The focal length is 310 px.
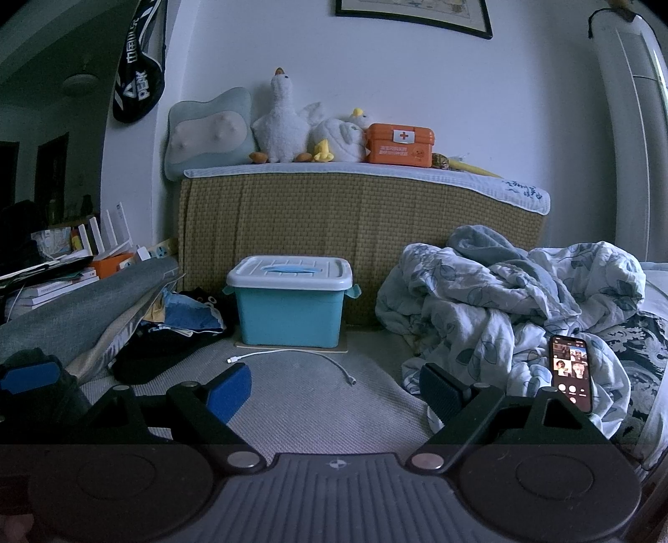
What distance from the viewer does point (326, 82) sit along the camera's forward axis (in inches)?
33.56

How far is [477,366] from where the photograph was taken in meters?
0.441

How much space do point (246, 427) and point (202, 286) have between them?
556 mm

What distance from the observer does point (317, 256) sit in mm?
840

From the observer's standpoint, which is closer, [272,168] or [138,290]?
[138,290]

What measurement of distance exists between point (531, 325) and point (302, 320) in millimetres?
448

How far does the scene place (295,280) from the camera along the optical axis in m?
0.616

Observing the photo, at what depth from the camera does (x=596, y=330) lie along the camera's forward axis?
1.287 feet

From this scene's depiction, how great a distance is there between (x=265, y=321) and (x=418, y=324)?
328 mm

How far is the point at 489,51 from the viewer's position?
801 mm

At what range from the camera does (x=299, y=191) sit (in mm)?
810

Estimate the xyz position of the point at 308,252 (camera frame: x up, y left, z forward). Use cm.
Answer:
(12.0, 7.0, 84.0)

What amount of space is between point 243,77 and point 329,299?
845 mm

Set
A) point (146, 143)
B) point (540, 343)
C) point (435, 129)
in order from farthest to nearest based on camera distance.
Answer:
1. point (435, 129)
2. point (146, 143)
3. point (540, 343)

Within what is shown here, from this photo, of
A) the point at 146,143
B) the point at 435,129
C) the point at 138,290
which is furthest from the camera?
the point at 435,129

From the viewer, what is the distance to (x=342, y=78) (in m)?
0.849

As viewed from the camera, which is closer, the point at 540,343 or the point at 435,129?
the point at 540,343

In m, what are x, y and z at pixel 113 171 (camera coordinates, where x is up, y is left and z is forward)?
(0.422, 0.744, 0.795)

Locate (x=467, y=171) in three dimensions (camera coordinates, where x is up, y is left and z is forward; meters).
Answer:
(0.406, -0.435, 0.889)

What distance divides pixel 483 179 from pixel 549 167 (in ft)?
1.386

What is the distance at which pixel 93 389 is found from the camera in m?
0.419

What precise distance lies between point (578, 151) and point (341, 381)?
128.8 centimetres

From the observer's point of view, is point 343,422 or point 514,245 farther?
point 514,245
